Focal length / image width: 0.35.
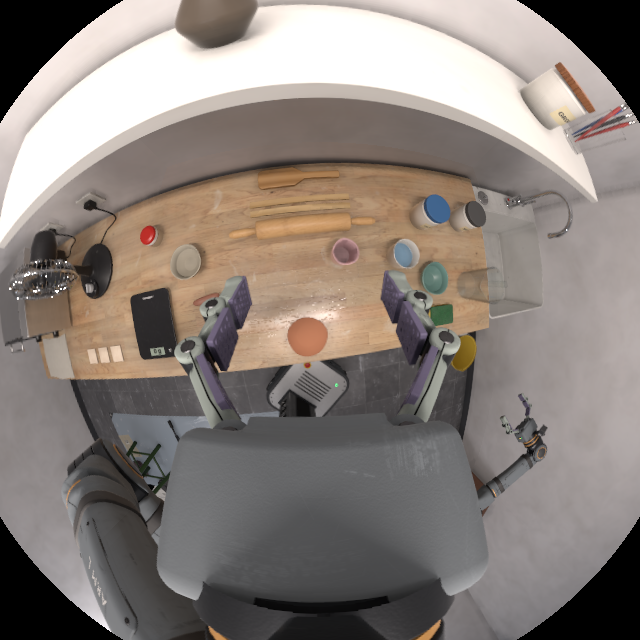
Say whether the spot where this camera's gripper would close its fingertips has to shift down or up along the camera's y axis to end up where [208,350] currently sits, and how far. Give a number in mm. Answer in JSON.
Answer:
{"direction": "down", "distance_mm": 32}

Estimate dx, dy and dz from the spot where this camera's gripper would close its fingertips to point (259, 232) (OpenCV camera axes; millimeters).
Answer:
(-159, -217, 420)

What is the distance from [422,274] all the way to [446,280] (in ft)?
0.32

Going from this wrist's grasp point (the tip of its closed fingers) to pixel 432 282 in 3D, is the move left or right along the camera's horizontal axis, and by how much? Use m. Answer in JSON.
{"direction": "right", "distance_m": 0.376}

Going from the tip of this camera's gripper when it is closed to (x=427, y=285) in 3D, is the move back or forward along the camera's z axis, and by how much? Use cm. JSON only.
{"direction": "forward", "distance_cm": 53.9}

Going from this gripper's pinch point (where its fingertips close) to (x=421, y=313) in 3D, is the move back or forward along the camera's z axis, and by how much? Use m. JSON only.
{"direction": "back", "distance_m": 0.036}

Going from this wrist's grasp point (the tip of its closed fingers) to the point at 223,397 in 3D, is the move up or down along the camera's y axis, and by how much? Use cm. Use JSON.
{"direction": "down", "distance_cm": 4.4}

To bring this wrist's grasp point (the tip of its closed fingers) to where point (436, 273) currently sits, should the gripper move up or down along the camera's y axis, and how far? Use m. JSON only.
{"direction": "up", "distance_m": 0.137}

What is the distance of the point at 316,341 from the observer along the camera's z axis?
662 mm

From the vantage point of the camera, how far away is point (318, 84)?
112 mm

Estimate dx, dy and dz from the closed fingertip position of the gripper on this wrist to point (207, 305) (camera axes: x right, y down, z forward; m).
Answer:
(-0.058, 0.009, -0.028)

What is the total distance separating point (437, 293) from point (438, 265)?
9.1cm

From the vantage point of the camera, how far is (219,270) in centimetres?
60.9

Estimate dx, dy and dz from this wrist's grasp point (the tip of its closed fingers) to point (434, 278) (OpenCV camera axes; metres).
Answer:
(0.384, -0.122, 0.540)

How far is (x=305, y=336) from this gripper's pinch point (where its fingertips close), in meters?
0.52

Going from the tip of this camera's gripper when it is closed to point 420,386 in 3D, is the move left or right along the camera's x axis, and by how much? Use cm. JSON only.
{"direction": "right", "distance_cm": 3.8}

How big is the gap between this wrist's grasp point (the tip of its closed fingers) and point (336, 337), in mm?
541

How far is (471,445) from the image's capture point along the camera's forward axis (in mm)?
1673

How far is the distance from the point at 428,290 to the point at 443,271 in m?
0.09

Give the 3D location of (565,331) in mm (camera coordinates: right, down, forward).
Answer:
(1451, 68, 766)
